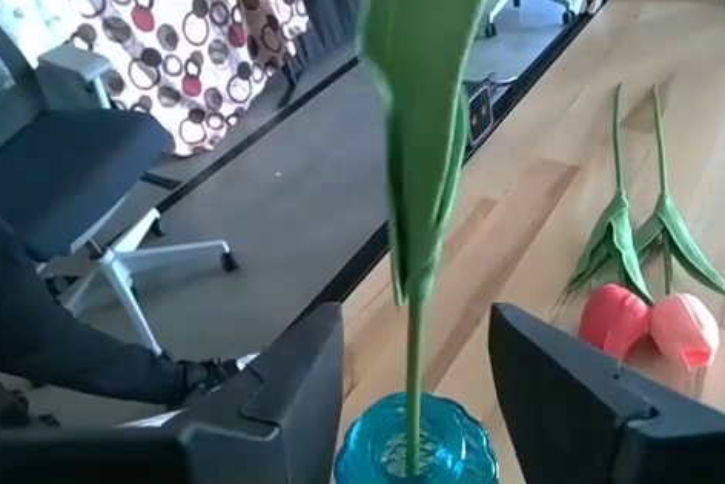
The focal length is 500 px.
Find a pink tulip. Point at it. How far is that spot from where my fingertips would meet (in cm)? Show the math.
Where the fingertips would meet: at (428, 322), depth ≈ 10.9 cm
Pink tulip: at (682, 320), depth ≈ 27.7 cm
Ahead = object depth - fingertip depth = 27.7 - 10.9 = 16.8 cm
Right of the fingertips ≈ 15.8 cm
Down from the fingertips ≈ 2.8 cm
Distance = √(ahead² + right² + down²) = √(16.8² + 15.8² + 2.8²) = 23.2 cm
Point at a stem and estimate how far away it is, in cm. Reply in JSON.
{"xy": [618, 151], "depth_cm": 43.6}
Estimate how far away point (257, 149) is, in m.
2.134
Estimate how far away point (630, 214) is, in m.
0.382
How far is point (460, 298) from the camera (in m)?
0.354
